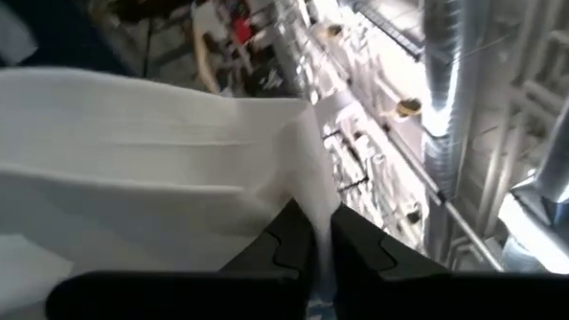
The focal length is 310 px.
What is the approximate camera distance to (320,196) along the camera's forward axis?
0.10 meters

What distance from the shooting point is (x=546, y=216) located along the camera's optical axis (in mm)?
2261

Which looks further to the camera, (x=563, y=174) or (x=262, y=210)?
(x=563, y=174)

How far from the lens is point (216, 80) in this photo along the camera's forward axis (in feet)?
8.64

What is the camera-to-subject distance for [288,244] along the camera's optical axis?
0.223 feet

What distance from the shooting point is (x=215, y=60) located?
281.9 centimetres

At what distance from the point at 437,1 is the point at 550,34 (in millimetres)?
863

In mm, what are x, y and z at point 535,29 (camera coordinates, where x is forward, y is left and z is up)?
(2123, -1716, 892)

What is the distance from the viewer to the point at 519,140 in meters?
2.83

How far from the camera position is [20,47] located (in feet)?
0.87

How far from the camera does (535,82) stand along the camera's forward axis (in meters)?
2.32

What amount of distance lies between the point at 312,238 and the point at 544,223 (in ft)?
9.68

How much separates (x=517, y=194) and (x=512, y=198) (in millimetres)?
66

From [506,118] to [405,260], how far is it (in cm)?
341.3

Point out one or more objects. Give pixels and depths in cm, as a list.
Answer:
- white shirt (301, 193): 10.0 cm

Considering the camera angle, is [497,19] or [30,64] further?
[497,19]

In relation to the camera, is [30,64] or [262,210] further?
[30,64]

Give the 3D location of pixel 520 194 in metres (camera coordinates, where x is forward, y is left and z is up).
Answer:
(2.411, -1.828, -0.271)
